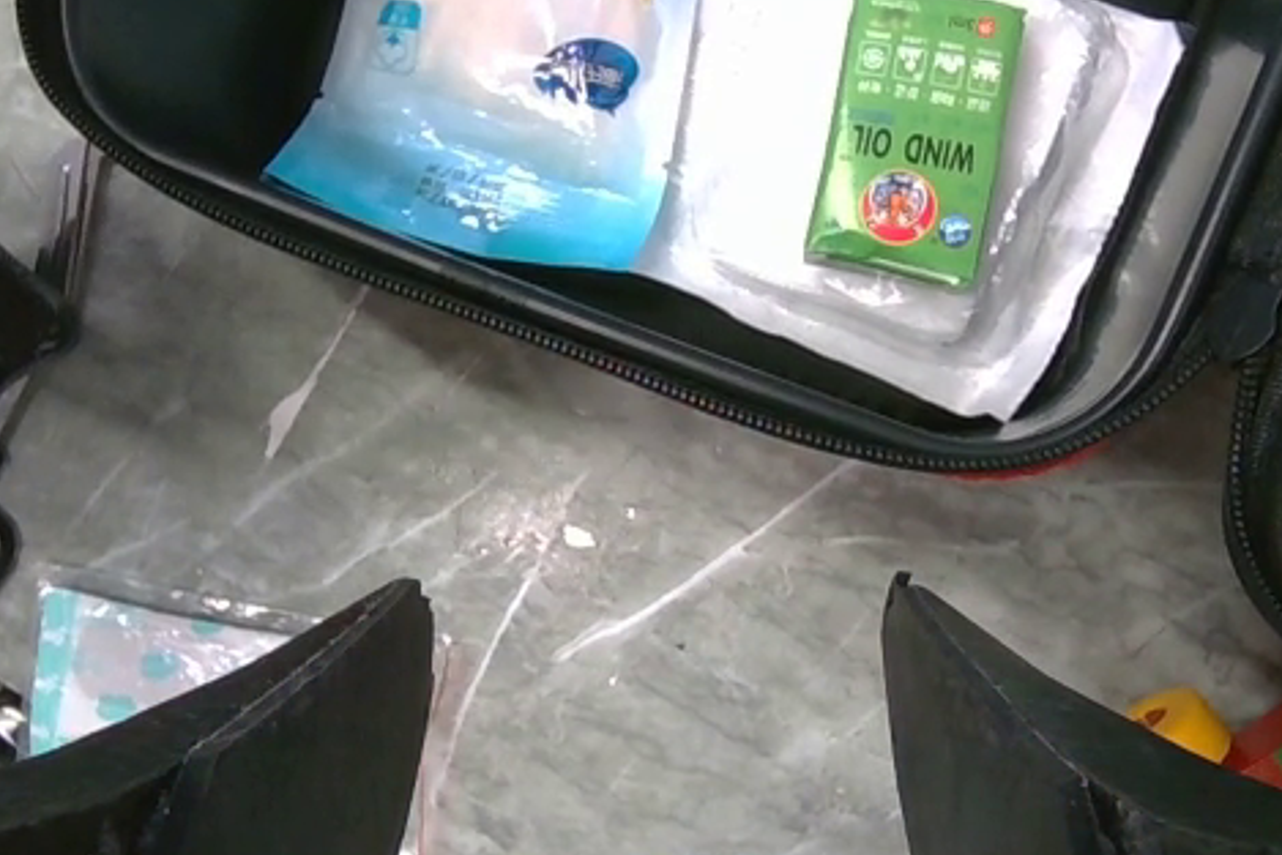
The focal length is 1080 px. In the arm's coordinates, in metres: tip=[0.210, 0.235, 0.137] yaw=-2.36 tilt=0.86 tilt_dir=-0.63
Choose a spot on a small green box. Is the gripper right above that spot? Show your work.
Small green box: at (930, 58)
Going straight down, the gripper lands at: (771, 536)
Gap right in the image ≈ 0.039 m
Gap up in the image ≈ 0.101 m
Image right, in the arm's axes = (cos(yaw), sin(yaw)) = (cos(-2.36), sin(-2.36)) = (-0.710, -0.704)
Image up, in the arm's axes = (-sin(yaw), cos(yaw)) = (0.704, -0.710)
Move = gap right · image right + gap up · image up = 0.039 · (-0.710, -0.704) + 0.101 · (0.704, -0.710) = (0.043, -0.099) m
Goal = tip + move = (0.210, 0.235) + (0.043, -0.099) = (0.253, 0.136) m
Length of the move = √(0.043² + (-0.099)²) = 0.108 m
Lined up (within 0.02 m)? 0.108 ≥ 0.02, so no
